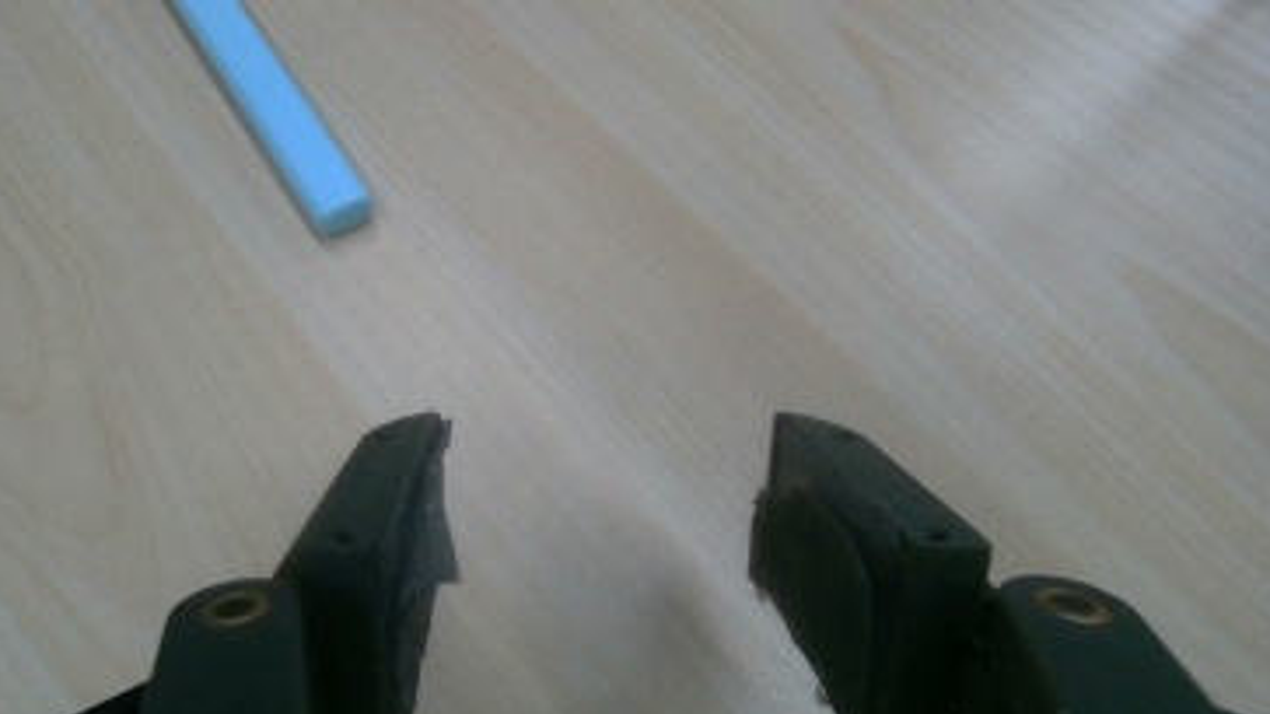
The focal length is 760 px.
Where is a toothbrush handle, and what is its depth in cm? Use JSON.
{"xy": [271, 113], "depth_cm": 16.3}
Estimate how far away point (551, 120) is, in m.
0.176
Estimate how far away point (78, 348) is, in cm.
14.7
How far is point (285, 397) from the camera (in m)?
0.145
